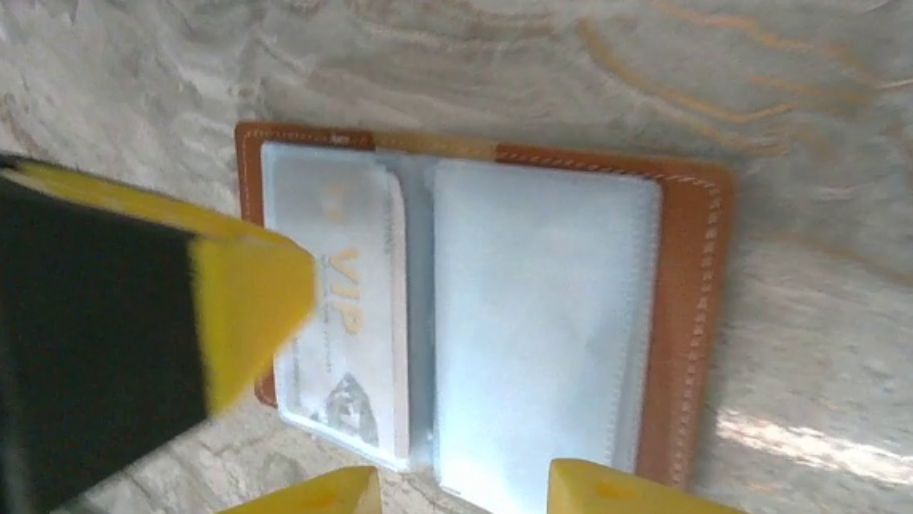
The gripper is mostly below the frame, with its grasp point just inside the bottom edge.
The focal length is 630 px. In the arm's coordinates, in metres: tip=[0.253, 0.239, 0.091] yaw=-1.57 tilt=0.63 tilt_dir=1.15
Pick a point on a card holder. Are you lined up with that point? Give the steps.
Card holder: at (528, 306)
Where the gripper would land if lowered vertically: (610, 364)
Gap right in the picture ≈ -0.021 m
Gap up in the picture ≈ 0.010 m
Picture right, in the arm's axes = (cos(yaw), sin(yaw)) = (cos(-1.57), sin(-1.57)) = (0.001, -1.000)
Picture up, in the arm's axes = (-sin(yaw), cos(yaw)) = (1.000, 0.001)
Move = gap right * picture right + gap up * picture up = -0.021 * (0.001, -1.000) + 0.010 * (1.000, 0.001) = (0.010, 0.021) m
New position = tip + move = (0.253, 0.239) + (0.010, 0.021) = (0.263, 0.260) m
Distance to move = sqrt(0.010^2 + 0.021^2) = 0.023 m
Lined up (within 0.02 m)? 0.023 >= 0.02, so no
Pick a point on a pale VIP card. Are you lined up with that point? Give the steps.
Pale VIP card: at (330, 199)
Where the gripper would land if lowered vertically: (610, 364)
Gap right in the picture ≈ -0.087 m
Gap up in the picture ≈ 0.034 m
Picture right, in the arm's axes = (cos(yaw), sin(yaw)) = (cos(-1.57), sin(-1.57)) = (0.001, -1.000)
Picture up, in the arm's axes = (-sin(yaw), cos(yaw)) = (1.000, 0.001)
Move = gap right * picture right + gap up * picture up = -0.087 * (0.001, -1.000) + 0.034 * (1.000, 0.001) = (0.034, 0.087) m
New position = tip + move = (0.253, 0.239) + (0.034, 0.087) = (0.287, 0.326) m
Distance to move = sqrt(0.034^2 + 0.087^2) = 0.093 m
Lined up (within 0.02 m)? 0.093 >= 0.02, so no
